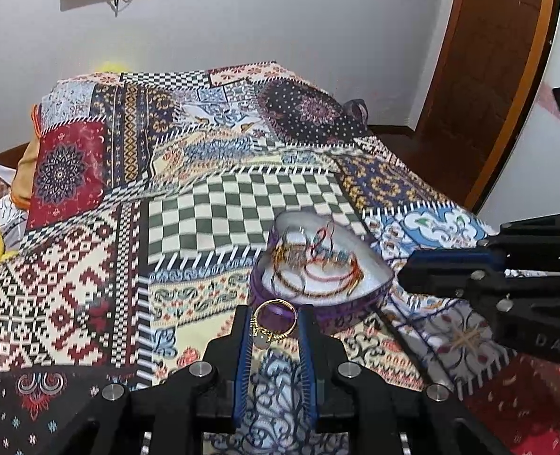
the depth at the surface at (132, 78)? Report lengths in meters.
0.599 m.

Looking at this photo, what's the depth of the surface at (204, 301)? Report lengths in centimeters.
19.8 cm.

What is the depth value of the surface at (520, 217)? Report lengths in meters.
0.896 m.

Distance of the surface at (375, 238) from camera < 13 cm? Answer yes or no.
No.

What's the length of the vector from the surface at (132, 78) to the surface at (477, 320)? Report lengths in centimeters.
81.5 cm.

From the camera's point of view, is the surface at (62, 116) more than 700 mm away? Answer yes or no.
No.

